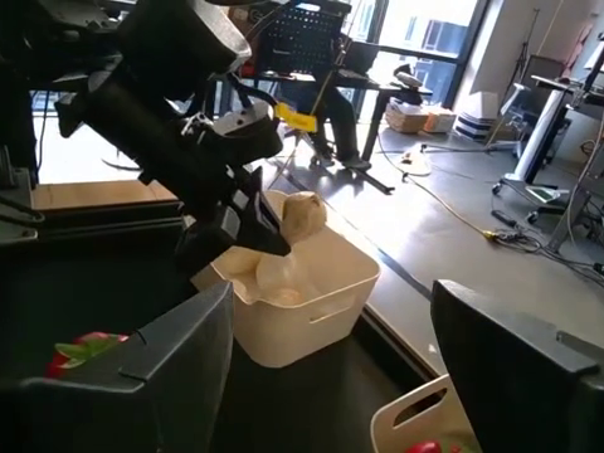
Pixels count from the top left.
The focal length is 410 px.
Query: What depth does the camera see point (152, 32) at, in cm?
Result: 26.8 centimeters
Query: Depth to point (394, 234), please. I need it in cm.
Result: 258.0 centimeters
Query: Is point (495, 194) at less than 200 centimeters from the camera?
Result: no
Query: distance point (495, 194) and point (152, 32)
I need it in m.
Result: 3.753 meters
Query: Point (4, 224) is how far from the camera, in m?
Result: 0.444 meters
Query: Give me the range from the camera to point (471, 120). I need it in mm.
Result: 5041 millimeters
